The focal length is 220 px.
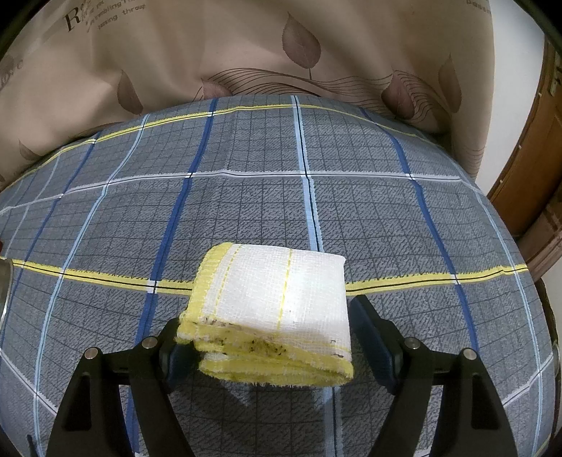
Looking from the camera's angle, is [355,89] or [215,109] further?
[355,89]

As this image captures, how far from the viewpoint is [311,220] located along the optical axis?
15.4cm

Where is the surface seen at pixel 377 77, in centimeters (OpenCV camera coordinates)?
(13.9, -22.0, 24.5)

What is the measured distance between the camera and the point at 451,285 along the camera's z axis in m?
0.118

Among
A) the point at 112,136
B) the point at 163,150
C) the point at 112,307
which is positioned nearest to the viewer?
the point at 112,307

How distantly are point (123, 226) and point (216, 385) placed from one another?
5.45 inches

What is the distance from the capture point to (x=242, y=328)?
0.076 metres

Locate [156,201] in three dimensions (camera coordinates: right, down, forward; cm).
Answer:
(-10.4, -2.3, 16.5)

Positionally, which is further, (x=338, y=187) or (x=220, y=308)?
(x=338, y=187)

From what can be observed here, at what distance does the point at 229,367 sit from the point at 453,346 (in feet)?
0.419

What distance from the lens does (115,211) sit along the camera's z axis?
0.158 meters

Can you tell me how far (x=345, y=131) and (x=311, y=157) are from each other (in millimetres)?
58

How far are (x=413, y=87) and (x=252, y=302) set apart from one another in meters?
0.359

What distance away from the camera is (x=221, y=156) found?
203 mm

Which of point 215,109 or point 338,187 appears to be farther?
point 215,109

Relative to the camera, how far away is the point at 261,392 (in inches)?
3.30

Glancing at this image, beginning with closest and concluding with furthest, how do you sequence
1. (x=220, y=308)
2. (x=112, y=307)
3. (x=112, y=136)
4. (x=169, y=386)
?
(x=169, y=386) < (x=220, y=308) < (x=112, y=307) < (x=112, y=136)

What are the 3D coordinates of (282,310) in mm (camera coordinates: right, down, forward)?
(1, 32, 84)

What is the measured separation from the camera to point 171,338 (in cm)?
7.2

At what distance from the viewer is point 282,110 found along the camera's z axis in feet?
0.776

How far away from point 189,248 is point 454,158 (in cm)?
35.0

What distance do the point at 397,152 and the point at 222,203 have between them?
7.09 inches

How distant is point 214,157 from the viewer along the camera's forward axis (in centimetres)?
20.2
